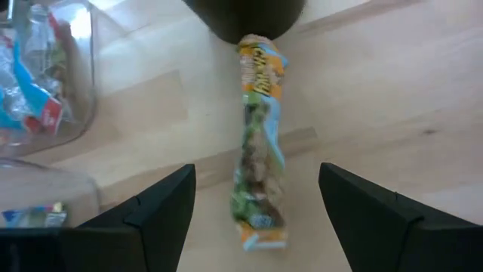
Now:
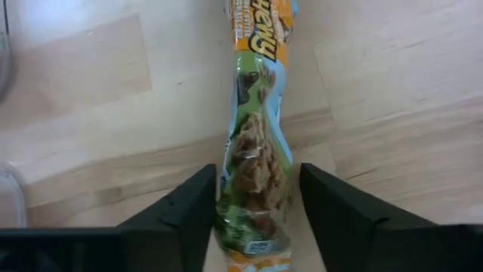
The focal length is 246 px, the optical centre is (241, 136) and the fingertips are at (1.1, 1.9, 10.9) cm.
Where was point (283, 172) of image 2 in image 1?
[277, 168]
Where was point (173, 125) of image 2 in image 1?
[203, 143]
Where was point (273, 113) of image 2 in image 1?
[270, 130]
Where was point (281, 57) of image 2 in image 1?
[275, 94]
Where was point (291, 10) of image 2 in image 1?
[282, 64]
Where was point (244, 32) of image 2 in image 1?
[248, 80]
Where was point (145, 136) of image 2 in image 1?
[182, 152]
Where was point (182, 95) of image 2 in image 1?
[209, 122]
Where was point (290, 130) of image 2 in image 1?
[286, 143]
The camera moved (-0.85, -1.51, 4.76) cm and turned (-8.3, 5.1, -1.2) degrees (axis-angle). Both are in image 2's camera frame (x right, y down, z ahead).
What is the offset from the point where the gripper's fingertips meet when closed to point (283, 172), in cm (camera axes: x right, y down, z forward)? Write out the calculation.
In image 1: (277, 168)
Lens distortion: small
With the camera's turn undone = (277, 168) rotated by (8.3, -5.1, 1.2) degrees = (254, 133)
Shift in y = 133 - 172 = -39 px
Pixels from centre = 133 - 136 = -3 px
Depth = (focal length * move down - pixels from centre * move ahead) / shift = (246 * (-1.51) - (-3) * 4.76) / (-39) = (-371.46 - (-14.28)) / (-39) = -357.18 / (-39) = 9.2 cm
Right of the camera = (x - centre x) * depth / focal length = (283 - 241) * 9.2 / 246 = 1.6 cm
Down from the camera = (y - centre y) * depth / focal length = (172 - 136) * 9.2 / 246 = 1.3 cm
From the fingertips = (right, down, depth) - fingertips = (1.6, 1.3, 9.2) - (1.1, 1.9, 10.9) = (0.5, -0.6, -1.7) cm
Would the fingertips close on that exact spot? maybe
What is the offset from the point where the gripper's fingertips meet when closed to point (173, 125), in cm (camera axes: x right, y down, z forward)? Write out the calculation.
In image 1: (203, 143)
Lens distortion: small
With the camera's turn undone = (203, 143) rotated by (8.3, -5.1, 1.2) degrees = (180, 106)
Shift in y = 106 - 125 = -19 px
Pixels from centre = 106 - 136 = -30 px
Depth = (focal length * move down - pixels from centre * move ahead) / shift = (246 * (-1.51) - (-30) * 4.76) / (-19) = (-371.46 - (-142.8)) / (-19) = -228.66 / (-19) = 12.0 cm
Right of the camera = (x - centre x) * depth / focal length = (173 - 241) * 12.0 / 246 = -3.3 cm
Down from the camera = (y - centre y) * depth / focal length = (125 - 136) * 12.0 / 246 = -0.5 cm
From the fingertips = (right, down, depth) - fingertips = (-3.3, -0.5, 12.0) - (1.1, 1.9, 10.9) = (-4.4, -2.4, 1.1) cm
Would the fingertips close on that exact spot? no
